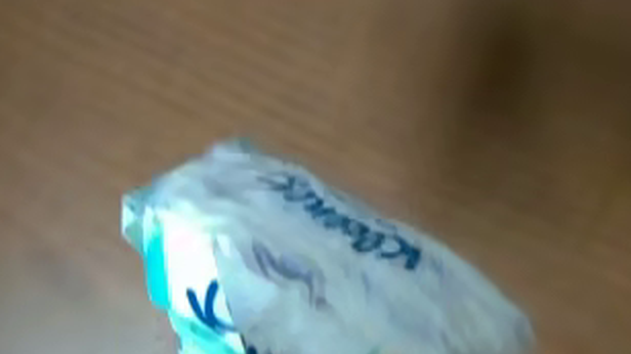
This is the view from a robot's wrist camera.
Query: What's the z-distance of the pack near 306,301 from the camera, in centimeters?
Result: 7.2
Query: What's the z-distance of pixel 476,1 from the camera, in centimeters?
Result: 23.8
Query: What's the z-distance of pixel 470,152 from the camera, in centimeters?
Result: 23.5
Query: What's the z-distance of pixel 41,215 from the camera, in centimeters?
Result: 24.3
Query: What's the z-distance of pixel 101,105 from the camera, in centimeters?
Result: 24.4
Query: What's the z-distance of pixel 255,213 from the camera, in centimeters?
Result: 8.1
